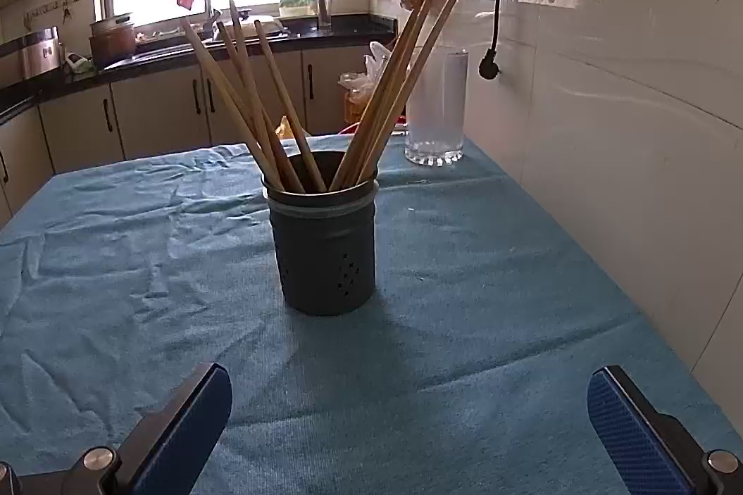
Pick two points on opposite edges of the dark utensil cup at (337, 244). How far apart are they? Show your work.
True span ≈ 7.0 cm
Edge pixels: (275, 251), (374, 240)
Span in pixels = √((374 − 275)² + (251 − 240)²) = 100 px
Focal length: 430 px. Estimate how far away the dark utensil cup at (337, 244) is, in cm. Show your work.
Depth = focal length × true span ÷ span in pixels = 430 × 7.0 ÷ 100 = 30.1 cm
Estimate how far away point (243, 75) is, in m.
0.272
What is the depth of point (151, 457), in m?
0.067
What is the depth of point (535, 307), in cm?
32.6
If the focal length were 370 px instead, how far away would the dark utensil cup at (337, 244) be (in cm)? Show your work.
Depth = focal length × true span ÷ span in pixels = 370 × 7.0 ÷ 100 = 25.9 cm
